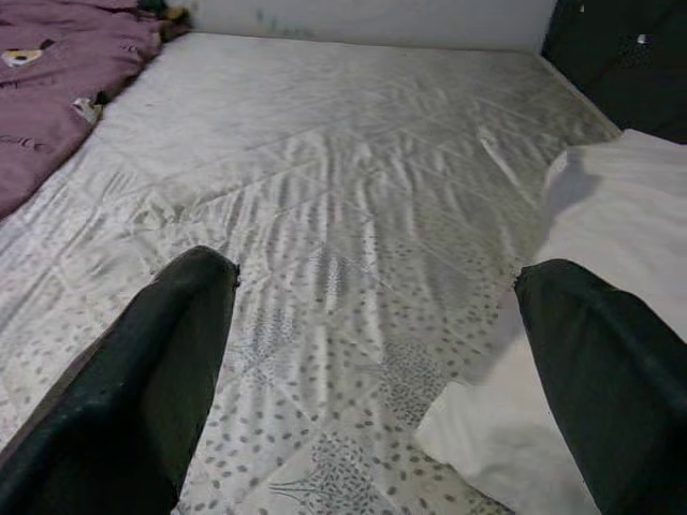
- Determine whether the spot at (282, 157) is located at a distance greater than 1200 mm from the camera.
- no
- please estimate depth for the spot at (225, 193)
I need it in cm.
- It's about 69.2 cm away.
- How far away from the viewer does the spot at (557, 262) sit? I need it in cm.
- 9.5 cm or so.
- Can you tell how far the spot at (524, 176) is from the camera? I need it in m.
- Approximately 0.796 m.
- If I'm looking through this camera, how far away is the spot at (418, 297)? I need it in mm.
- The depth is 552 mm.
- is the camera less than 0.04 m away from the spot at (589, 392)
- no
